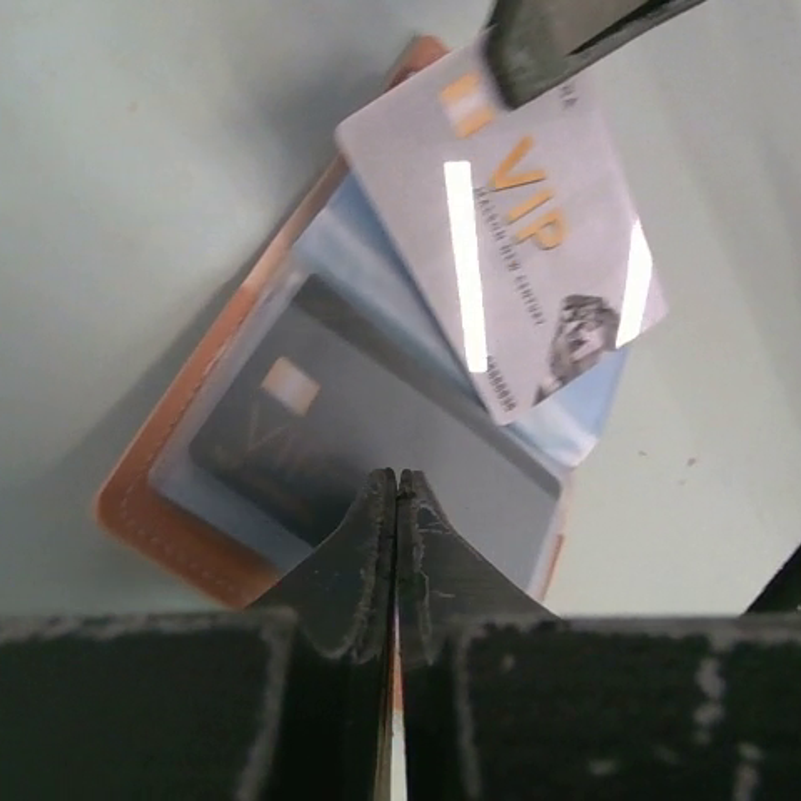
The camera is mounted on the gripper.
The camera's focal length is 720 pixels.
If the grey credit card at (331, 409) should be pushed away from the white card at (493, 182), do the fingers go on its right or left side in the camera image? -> Right
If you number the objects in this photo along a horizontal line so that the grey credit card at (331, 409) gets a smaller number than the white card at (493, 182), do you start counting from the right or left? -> Left
